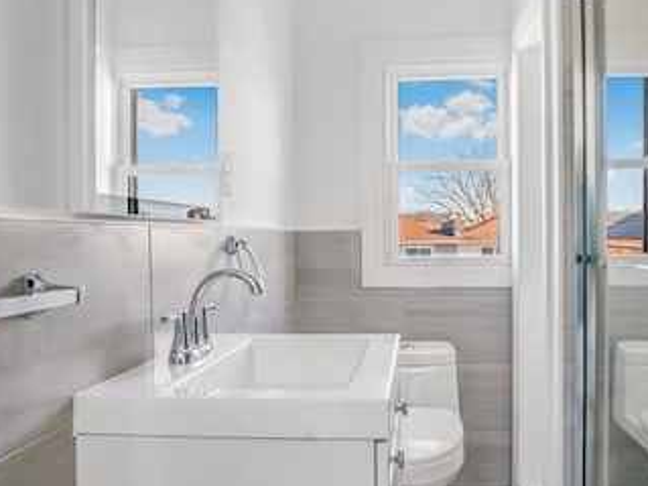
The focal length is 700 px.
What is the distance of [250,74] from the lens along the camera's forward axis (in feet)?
7.86

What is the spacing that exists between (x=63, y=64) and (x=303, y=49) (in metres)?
2.19

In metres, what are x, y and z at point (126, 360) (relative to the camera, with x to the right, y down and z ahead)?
(-0.39, 0.23, 1.40)

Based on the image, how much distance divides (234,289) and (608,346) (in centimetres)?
114

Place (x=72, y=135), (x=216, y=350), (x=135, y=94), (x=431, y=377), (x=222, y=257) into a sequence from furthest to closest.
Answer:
(x=431, y=377) → (x=222, y=257) → (x=216, y=350) → (x=135, y=94) → (x=72, y=135)

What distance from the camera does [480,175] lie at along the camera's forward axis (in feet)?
10.6

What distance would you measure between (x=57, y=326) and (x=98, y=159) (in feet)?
0.95

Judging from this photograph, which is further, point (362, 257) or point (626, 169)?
point (362, 257)

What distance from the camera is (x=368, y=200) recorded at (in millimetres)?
3207

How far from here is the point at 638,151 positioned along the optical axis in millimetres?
1826

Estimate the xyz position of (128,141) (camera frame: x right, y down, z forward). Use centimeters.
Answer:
(-38, -20, 135)

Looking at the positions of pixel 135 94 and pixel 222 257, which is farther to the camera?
pixel 222 257

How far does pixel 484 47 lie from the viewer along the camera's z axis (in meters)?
3.10

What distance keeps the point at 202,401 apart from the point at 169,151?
627 mm

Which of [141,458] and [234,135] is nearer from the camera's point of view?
[141,458]

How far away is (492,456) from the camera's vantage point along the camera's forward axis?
3154 mm

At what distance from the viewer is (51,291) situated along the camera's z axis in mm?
993

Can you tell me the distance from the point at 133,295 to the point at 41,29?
22.0 inches

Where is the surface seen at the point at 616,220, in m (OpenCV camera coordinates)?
(0.84, -0.07, 1.98)

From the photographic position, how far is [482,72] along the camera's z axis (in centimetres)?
316

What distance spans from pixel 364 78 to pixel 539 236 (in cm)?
108

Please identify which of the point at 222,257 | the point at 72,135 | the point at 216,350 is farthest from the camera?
the point at 222,257

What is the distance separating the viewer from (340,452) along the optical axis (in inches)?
46.1
